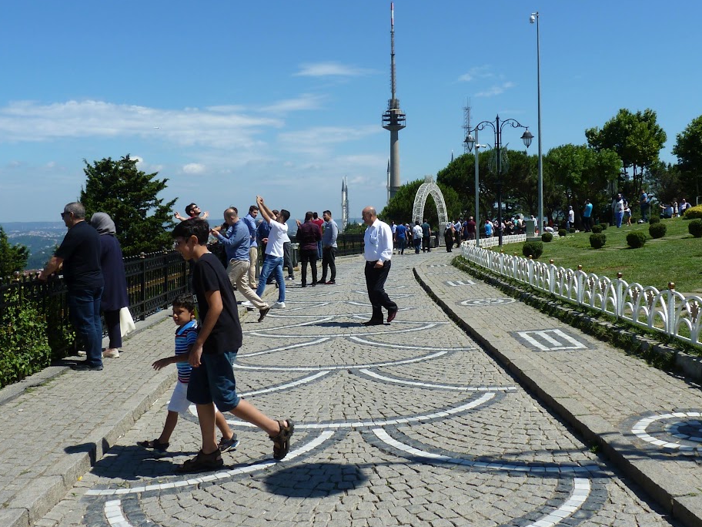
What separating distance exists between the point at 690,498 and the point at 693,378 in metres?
3.25

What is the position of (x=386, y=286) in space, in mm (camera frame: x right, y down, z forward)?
(956, 631, 19049)

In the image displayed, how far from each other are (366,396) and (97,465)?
2.62 meters

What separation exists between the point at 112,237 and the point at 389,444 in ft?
16.1

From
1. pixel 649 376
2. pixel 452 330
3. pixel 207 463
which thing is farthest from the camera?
pixel 452 330

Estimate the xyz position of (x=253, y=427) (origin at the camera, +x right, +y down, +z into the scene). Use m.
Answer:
(-0.82, 1.39, 6.09)

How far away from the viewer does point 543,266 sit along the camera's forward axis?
46.3 feet

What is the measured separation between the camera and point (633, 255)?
19.2 metres

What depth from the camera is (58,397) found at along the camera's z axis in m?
6.86

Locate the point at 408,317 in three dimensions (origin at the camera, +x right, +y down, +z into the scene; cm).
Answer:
(104, 98, 1273)

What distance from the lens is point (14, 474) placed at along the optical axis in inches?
185

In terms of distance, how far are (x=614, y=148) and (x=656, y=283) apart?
65.6m

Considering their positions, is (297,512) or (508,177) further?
(508,177)

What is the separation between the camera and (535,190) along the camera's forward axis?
7582cm

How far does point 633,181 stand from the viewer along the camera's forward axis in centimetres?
7563

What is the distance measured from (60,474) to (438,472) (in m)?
2.45

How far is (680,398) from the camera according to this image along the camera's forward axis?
6.13m

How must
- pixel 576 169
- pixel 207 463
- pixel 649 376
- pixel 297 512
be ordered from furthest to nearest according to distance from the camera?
pixel 576 169, pixel 649 376, pixel 207 463, pixel 297 512

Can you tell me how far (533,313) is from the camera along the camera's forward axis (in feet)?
39.9

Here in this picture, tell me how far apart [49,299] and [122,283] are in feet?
2.74

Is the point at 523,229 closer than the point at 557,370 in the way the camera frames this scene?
No

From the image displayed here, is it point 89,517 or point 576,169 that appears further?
point 576,169

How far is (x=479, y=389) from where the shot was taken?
7160 mm
